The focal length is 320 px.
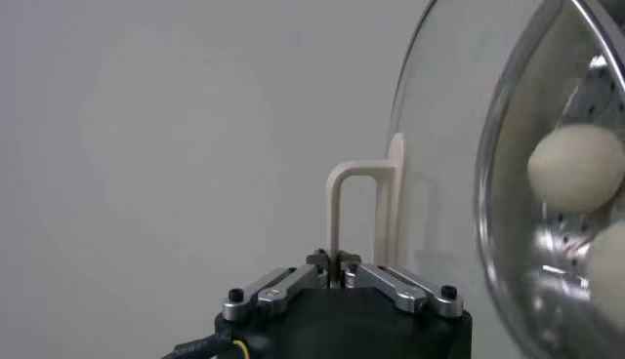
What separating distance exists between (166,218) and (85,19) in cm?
36.3

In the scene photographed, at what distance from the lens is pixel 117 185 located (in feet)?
1.812

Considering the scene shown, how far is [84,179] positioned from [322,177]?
1.367 ft

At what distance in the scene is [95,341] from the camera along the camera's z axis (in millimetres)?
578

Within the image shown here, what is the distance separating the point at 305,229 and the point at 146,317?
0.328m

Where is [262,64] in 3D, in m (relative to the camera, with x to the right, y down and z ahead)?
(-0.087, -0.192, 0.523)

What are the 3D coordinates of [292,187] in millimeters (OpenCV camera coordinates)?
(-39, 9, 538)

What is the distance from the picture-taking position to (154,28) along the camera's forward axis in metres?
0.528

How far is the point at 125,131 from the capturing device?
0.544 metres

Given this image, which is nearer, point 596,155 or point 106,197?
point 596,155

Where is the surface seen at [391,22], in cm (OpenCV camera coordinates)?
(12.1, -25.5, 51.0)

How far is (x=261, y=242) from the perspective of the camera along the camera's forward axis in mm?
548

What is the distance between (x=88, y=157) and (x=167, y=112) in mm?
164

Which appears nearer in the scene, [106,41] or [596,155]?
[596,155]

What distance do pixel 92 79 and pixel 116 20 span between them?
0.107 meters

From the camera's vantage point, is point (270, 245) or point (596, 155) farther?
point (270, 245)

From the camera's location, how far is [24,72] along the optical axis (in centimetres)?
54.9

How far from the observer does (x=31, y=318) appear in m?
0.583

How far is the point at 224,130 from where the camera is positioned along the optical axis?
53.4 cm

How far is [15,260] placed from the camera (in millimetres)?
576

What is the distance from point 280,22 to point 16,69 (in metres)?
0.467
